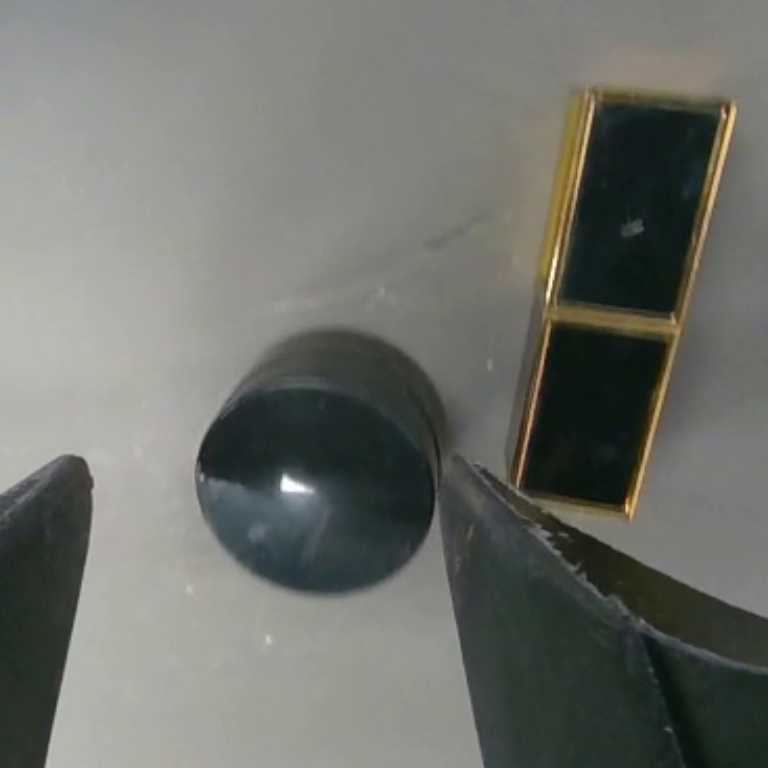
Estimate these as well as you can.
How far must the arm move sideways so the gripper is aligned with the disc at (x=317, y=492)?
0.010 meters to the right
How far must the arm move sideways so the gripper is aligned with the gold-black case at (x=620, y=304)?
0.060 meters to the right
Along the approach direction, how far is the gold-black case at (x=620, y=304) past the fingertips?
roughly 0.016 meters
